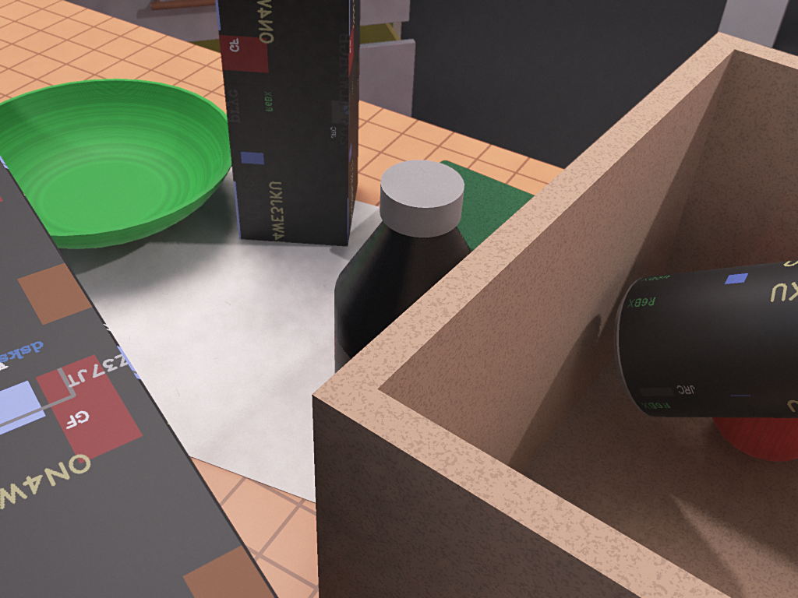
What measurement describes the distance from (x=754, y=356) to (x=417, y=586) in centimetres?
17.3

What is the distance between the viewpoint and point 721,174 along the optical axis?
1.481 feet

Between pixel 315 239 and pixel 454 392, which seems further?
pixel 315 239

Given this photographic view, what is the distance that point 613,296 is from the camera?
0.43m

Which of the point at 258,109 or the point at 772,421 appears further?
the point at 258,109

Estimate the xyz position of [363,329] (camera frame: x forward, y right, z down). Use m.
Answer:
(0.331, -0.013, 0.012)

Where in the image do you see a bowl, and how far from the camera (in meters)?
(113, 156), 0.619 meters

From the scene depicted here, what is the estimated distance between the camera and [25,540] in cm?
16.3

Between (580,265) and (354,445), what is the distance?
15.3cm

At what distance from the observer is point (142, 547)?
16.2cm

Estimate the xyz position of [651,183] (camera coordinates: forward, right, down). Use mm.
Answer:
(395, 113, -52)

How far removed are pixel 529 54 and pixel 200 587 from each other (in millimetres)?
2076

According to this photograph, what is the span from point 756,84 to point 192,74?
463mm

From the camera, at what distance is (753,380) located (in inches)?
13.97

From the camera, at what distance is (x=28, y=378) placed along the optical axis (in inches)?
7.56

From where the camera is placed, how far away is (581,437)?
1.478ft

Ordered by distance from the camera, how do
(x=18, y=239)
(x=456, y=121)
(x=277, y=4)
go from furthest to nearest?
(x=456, y=121), (x=277, y=4), (x=18, y=239)

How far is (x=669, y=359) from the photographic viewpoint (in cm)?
37.6
